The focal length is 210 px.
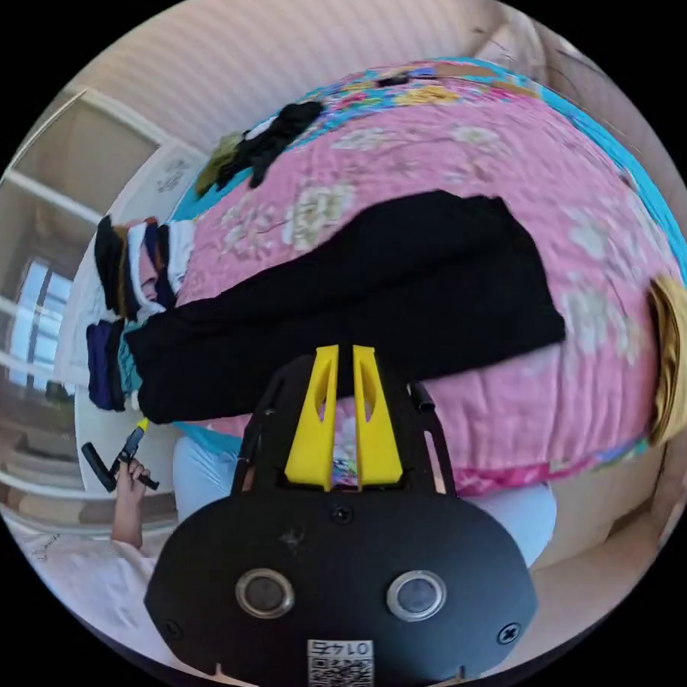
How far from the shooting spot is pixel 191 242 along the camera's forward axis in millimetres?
607

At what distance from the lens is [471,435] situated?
17.4 cm

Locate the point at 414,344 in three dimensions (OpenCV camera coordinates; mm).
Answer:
(74, 1, 216)

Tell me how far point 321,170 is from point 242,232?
0.795 ft

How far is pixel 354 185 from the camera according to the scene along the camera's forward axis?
323 millimetres

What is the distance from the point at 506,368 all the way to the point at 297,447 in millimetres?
205

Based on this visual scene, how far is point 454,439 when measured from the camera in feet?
0.59

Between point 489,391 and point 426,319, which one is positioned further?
point 426,319

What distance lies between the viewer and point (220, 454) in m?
0.45

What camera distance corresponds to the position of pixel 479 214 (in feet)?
0.66

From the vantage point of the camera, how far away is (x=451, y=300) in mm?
205

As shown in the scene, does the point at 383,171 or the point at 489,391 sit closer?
the point at 489,391

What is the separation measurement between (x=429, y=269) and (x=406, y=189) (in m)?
0.16

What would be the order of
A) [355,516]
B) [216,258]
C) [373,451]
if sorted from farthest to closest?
[216,258], [373,451], [355,516]

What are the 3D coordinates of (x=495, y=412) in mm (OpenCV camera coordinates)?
(147, 65, 166)

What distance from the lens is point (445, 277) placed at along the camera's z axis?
21.3cm

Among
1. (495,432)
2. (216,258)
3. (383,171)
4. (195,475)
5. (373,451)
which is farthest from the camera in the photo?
(216,258)

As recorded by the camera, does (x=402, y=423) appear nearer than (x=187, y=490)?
Yes

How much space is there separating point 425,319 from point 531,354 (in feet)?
0.39

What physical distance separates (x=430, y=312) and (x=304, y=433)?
0.624ft

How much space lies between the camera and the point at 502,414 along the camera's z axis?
0.533 feet

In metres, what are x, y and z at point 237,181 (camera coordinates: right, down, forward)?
(-0.409, -0.627, 0.620)

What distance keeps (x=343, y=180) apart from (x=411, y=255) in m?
0.26
